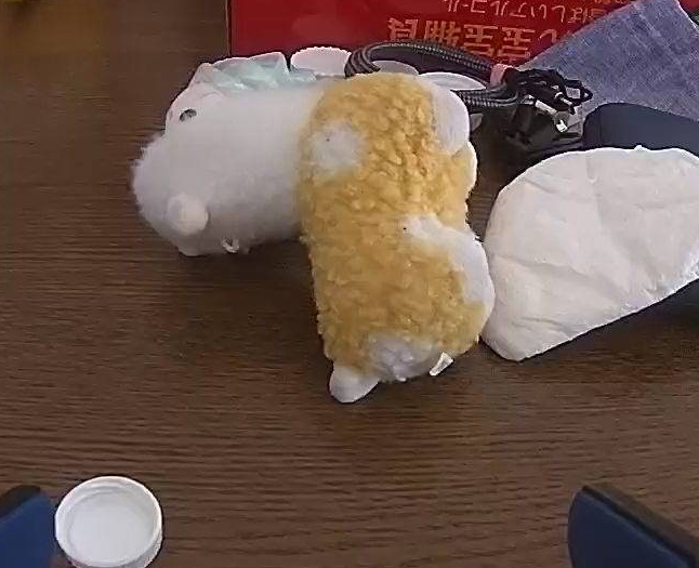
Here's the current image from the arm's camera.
Input: What distance separates point column 360, row 348 from the camera?
A) 40.2 cm
B) 24.7 cm
Output: B)
Input: What distance is there between point column 615, row 18 and point column 423, row 25?
A) 3.6 cm
B) 11.0 cm
C) 6.2 cm
Output: B)
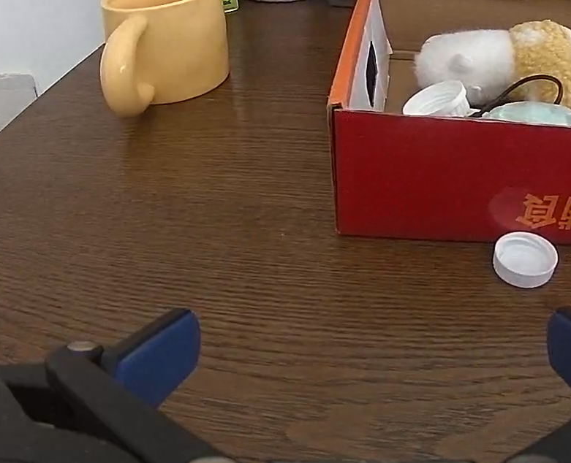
Input: What distance separates point column 349, row 421 from the camera?
A) 70.6 cm
B) 19.2 cm
C) 36.8 cm
Output: B)
Input: What distance is there between point column 115, row 179 and point column 352, row 147?
A) 10.0 cm
B) 16.5 cm
Output: B)
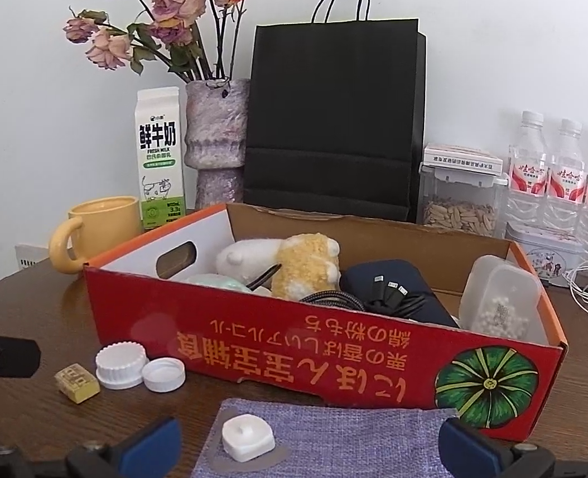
Input: What distance separates point column 122, row 162 from the camera?
A) 139.7 cm
B) 89.4 cm
Output: B)
Input: What distance is there between point column 413, row 381 and point column 159, row 169?
A) 54.8 cm
B) 130.3 cm
C) 35.6 cm
D) 84.5 cm
Output: A)
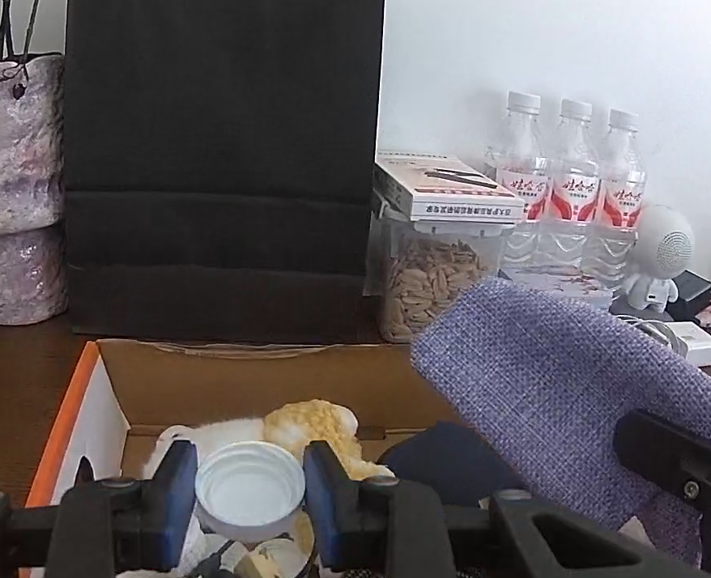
Input: What distance separates point column 68, row 299 from the camera?
A) 25.6 cm
B) 48.6 cm
Output: B)
Input: What distance is there between point column 550, row 171 and point column 95, row 33?
A) 12.1 cm
B) 23.1 cm
C) 84.0 cm
D) 44.1 cm
Output: D)
